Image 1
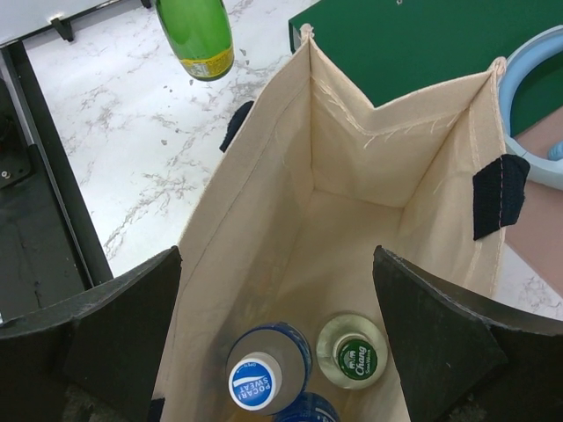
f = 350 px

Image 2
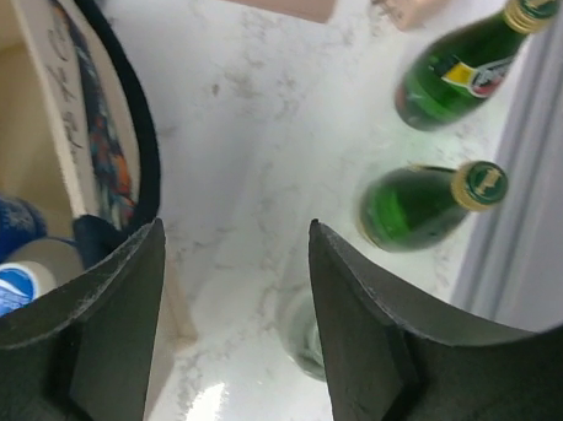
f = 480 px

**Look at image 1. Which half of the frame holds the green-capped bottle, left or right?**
left

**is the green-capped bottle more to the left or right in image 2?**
right

